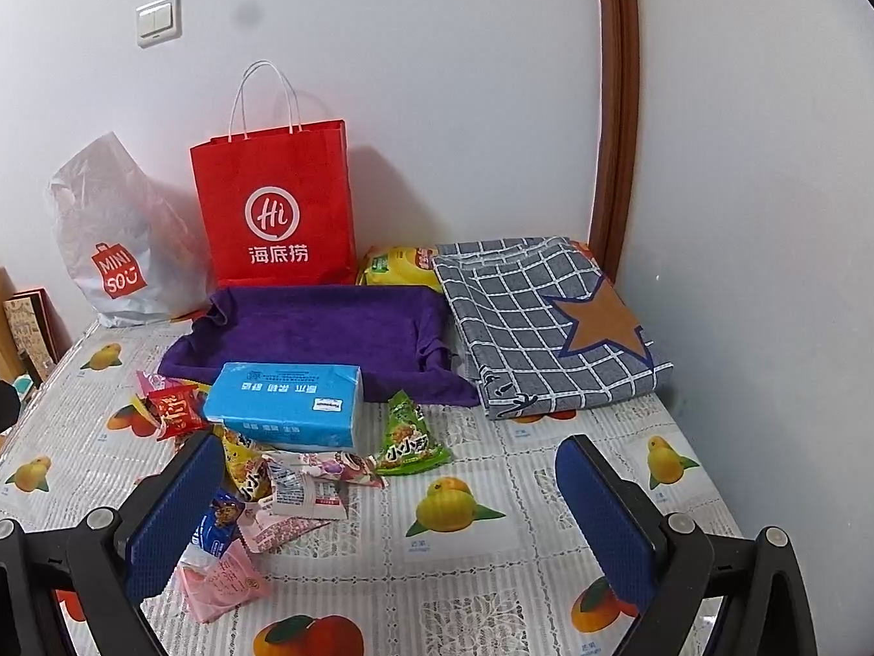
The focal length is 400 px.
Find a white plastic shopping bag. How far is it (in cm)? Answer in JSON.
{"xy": [131, 254], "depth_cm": 51.9}
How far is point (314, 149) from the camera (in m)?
0.497
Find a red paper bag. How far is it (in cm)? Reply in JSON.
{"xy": [275, 201], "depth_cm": 54.1}
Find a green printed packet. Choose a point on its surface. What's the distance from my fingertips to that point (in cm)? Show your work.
Where the fingertips would meet: at (392, 431), depth ≈ 12.9 cm
Green printed packet: at (408, 447), depth ≈ 35.8 cm
Ahead = object depth - fingertip depth = 35.8 - 12.9 = 22.9 cm
Right of the fingertips ≈ 1.6 cm
Down from the fingertips ≈ 8.0 cm
Total distance = sqrt(ahead^2 + right^2 + down^2) = sqrt(22.9^2 + 1.6^2 + 8.0^2) = 24.3 cm
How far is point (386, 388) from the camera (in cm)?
43.5
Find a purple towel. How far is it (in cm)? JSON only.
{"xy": [382, 329], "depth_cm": 56.0}
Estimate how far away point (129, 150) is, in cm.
58.2
